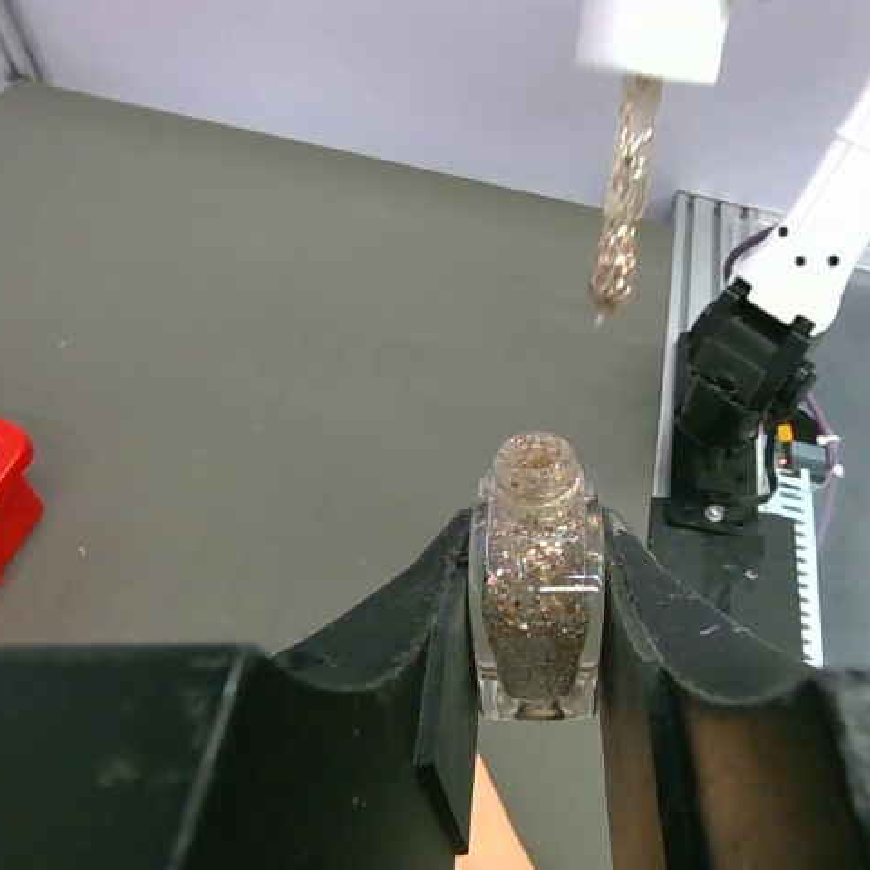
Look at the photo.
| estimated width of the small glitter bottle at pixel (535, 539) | 2.0 centimetres |
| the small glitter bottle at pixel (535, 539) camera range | 10.3 centimetres |
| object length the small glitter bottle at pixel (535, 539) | 4.5 centimetres |
